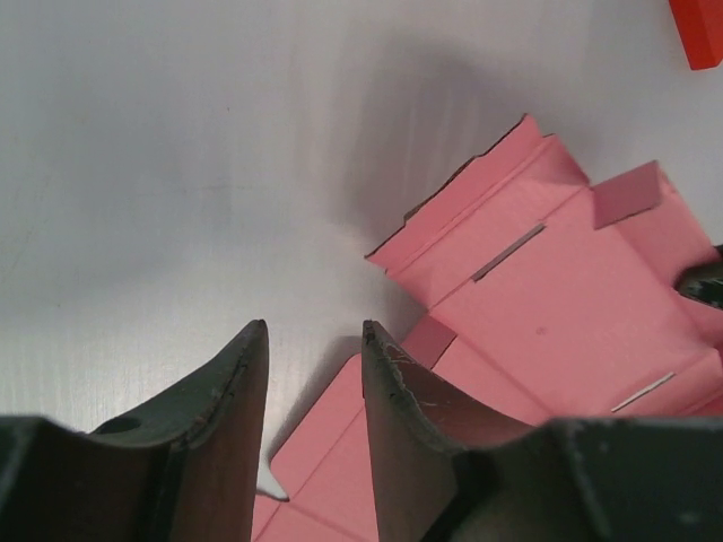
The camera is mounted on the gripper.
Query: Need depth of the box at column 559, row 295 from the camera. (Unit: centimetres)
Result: 21.4 cm
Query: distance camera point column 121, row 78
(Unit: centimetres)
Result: 14.6 cm
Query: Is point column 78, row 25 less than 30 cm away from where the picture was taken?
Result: Yes
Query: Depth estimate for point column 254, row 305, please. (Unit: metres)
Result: 0.184 m
